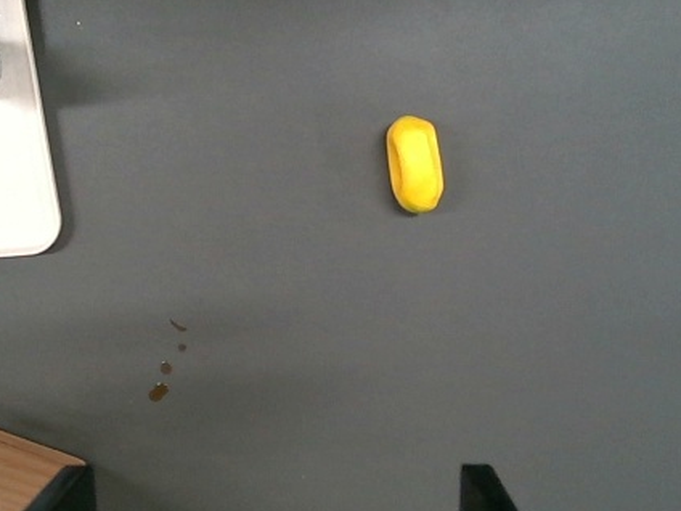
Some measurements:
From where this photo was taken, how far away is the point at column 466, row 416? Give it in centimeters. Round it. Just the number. 62
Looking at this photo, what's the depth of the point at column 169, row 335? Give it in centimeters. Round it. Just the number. 60
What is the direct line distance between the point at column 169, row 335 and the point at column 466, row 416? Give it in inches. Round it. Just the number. 12
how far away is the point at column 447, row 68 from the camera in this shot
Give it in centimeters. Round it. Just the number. 55
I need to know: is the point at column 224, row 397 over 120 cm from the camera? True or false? false
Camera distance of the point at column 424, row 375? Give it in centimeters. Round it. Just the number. 61
